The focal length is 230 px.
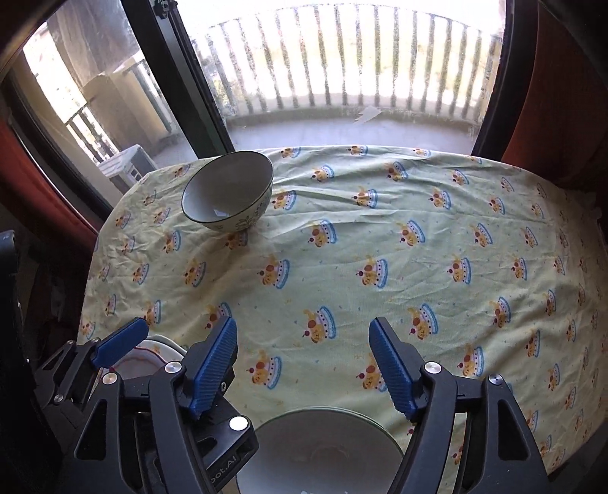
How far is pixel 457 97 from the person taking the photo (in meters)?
0.36

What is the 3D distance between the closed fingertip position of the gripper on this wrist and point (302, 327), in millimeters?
121

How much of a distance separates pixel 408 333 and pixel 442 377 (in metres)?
0.17

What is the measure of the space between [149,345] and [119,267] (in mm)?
207

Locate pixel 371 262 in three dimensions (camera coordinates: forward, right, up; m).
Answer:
(0.266, 0.082, -0.003)

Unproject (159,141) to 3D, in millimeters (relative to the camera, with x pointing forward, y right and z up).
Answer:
(1913, -1517, 1269)

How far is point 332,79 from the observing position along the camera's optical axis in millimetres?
415

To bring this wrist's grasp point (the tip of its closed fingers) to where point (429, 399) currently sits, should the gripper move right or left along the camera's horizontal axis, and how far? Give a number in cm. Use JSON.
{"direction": "right", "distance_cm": 4.0}

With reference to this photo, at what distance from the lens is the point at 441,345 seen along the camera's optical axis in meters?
0.21

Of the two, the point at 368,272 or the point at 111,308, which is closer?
the point at 368,272

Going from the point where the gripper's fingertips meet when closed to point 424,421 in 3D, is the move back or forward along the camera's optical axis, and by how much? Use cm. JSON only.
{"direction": "back", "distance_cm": 8.0}

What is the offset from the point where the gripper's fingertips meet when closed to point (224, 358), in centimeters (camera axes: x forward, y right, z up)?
(-3.6, -3.5, -0.7)

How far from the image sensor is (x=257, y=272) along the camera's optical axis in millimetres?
278

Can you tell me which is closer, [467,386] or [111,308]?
[467,386]

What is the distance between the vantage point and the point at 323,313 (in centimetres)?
24.8

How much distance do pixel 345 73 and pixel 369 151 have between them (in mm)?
240

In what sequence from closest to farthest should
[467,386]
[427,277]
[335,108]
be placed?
[467,386] < [427,277] < [335,108]

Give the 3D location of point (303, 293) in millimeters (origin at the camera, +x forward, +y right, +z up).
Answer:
(262, 2, -37)

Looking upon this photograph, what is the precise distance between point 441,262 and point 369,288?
0.10 m

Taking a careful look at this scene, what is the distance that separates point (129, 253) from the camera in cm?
33.4

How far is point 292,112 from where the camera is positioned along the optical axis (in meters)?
0.51

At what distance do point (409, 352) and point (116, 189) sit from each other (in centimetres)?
144.5

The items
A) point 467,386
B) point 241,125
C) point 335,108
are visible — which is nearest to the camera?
point 467,386

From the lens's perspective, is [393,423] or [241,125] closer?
[393,423]

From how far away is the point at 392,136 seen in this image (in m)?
0.52

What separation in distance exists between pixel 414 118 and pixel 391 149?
9.28 inches

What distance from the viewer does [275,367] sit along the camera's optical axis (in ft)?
0.75
